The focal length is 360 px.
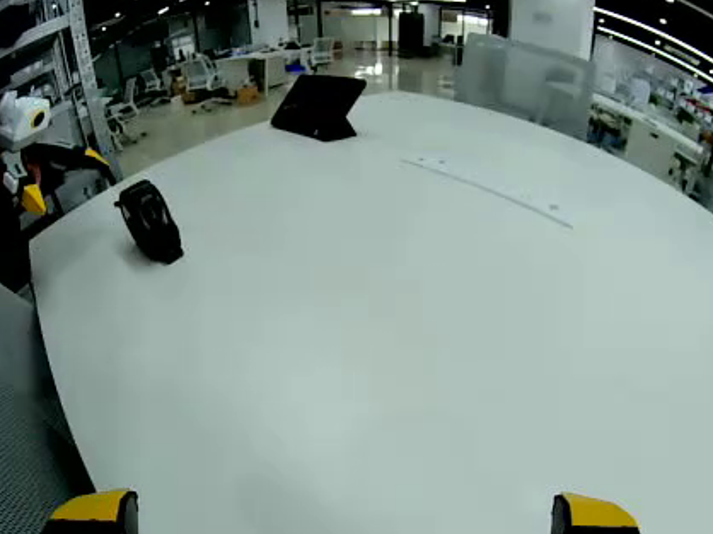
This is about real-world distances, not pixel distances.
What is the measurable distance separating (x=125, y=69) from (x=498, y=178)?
5.998 metres

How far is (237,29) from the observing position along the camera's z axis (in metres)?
4.941

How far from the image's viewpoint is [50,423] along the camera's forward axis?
222mm

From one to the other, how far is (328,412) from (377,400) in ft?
0.117

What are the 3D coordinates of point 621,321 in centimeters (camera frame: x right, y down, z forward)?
(26.8, 4.4, 29.1)

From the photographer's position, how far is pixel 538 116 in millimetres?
1012

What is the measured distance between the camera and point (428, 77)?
4.109 meters

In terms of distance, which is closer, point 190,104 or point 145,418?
point 145,418

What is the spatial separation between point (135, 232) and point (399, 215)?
317mm

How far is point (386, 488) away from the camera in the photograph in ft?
0.619

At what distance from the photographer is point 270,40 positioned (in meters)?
5.029

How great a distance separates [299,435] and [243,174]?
43.7cm

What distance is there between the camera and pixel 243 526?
16.7 centimetres

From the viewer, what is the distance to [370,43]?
17.356 feet

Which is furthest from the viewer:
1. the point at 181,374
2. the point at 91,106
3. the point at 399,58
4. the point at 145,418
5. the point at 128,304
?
the point at 399,58

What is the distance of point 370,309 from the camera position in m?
0.307

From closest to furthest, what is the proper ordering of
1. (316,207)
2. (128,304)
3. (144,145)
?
1. (128,304)
2. (316,207)
3. (144,145)

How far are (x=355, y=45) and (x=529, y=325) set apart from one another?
626.8cm

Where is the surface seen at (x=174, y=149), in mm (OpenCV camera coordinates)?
(-1590, -1102, 2824)

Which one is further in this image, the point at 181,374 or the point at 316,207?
the point at 316,207

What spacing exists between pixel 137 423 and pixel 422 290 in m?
0.267

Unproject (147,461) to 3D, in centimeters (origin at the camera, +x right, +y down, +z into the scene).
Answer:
(-14.7, 13.1, 19.5)
